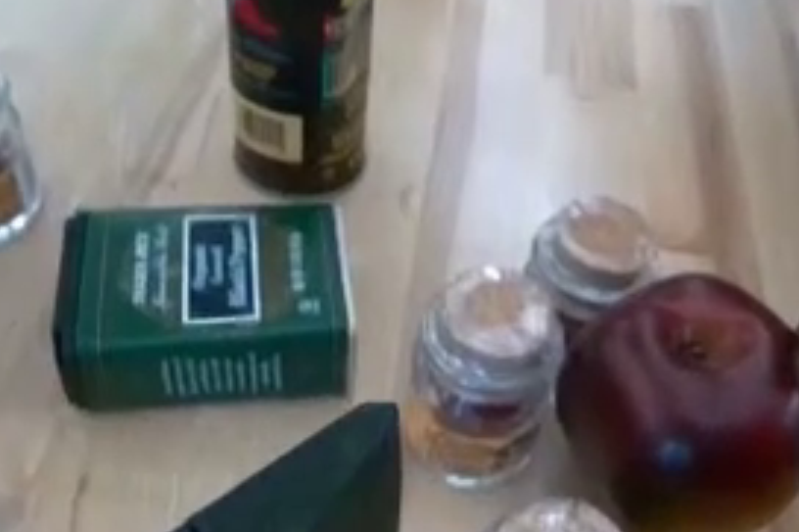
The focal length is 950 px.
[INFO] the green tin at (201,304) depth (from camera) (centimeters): 26.9
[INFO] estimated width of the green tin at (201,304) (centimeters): 8.0
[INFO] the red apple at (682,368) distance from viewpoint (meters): 0.233
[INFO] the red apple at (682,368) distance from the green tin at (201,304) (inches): 5.3
